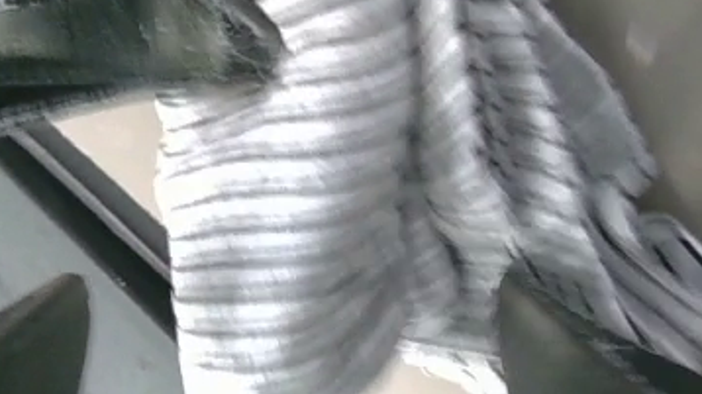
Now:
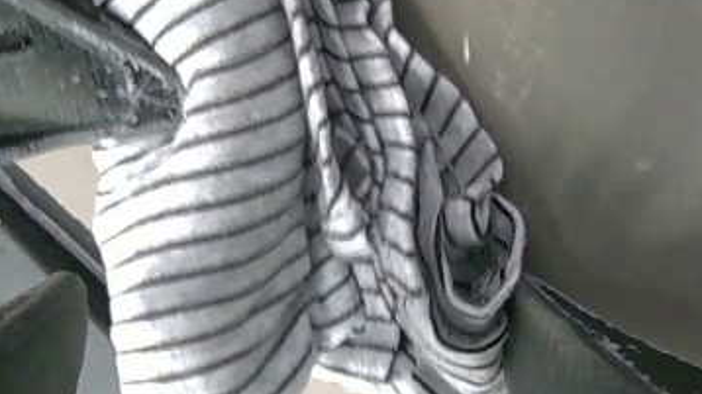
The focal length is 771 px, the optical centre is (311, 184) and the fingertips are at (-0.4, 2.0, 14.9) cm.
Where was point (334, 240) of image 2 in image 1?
[452, 229]
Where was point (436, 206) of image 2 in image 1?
[584, 205]
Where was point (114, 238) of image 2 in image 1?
[185, 207]
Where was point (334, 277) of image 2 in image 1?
[438, 263]
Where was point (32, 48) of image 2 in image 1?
out of view
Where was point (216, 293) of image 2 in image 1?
[314, 285]
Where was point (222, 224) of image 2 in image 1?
[328, 212]
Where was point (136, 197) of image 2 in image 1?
[217, 166]
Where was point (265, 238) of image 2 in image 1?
[370, 227]
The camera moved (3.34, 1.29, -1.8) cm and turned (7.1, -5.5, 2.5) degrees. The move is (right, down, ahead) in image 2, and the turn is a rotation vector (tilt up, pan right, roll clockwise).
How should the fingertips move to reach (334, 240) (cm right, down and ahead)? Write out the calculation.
Same point in image 1: (452, 229)
Lens distortion: small
Corrected for the turn = (452, 229) rotated by (-7.1, 5.5, -2.5) degrees = (537, 320)
Shift in x = 537 - 334 = 203 px
Pixels from centre = 537 - 311 = 226 px
Depth = (focal length * move right - pixels from centre * move ahead) / shift = (771 * 3.34 - 226 * (-1.8)) / 203 = (2575.14 - (-406.8)) / 203 = 2981.94 / 203 = 14.7 cm
Right of the camera = (x - centre x) * depth / focal length = (334 - 311) * 14.7 / 771 = 0.4 cm
Down from the camera = (y - centre y) * depth / focal length = (240 - 184) * 14.7 / 771 = 1.1 cm
Offset = (right, down, depth) - fingertips = (0.4, 1.1, 14.7) - (-0.4, 2.0, 14.9) = (0.8, -0.9, -0.2) cm
Would closing now pinch that exact spot? maybe
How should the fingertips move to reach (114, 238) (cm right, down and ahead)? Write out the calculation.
Same point in image 1: (185, 207)
Lens distortion: small
Corrected for the turn = (185, 207) rotated by (-7.1, 5.5, -2.5) degrees = (262, 307)
Shift in x = 262 - 114 = 148 px
Pixels from centre = 262 - 311 = -49 px
Depth = (focal length * move right - pixels from centre * move ahead) / shift = (771 * 3.34 - (-49) * (-1.8)) / 148 = (2575.14 - 88.2) / 148 = 2486.94 / 148 = 16.8 cm
Right of the camera = (x - centre x) * depth / focal length = (114 - 311) * 16.8 / 771 = -4.3 cm
Down from the camera = (y - centre y) * depth / focal length = (238 - 184) * 16.8 / 771 = 1.2 cm
Offset = (right, down, depth) - fingertips = (-4.3, 1.2, 16.8) - (-0.4, 2.0, 14.9) = (-3.9, -0.8, 1.9) cm
Would closing now pinch that exact spot? no
